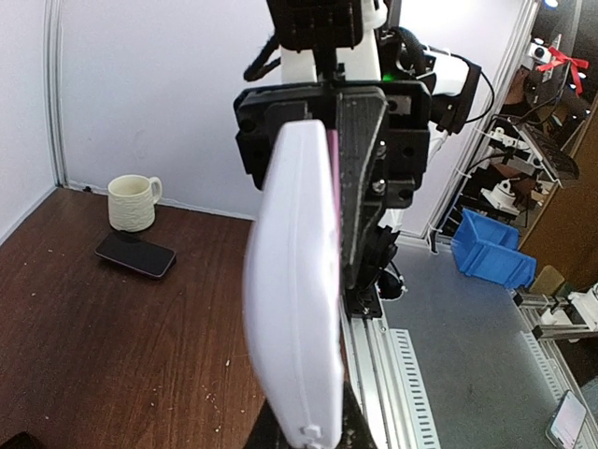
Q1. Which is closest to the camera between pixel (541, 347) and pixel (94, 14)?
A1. pixel (94, 14)

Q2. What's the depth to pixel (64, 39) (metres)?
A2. 0.474

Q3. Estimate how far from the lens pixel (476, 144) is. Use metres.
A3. 0.653

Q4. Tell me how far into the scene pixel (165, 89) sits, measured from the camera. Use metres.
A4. 0.576

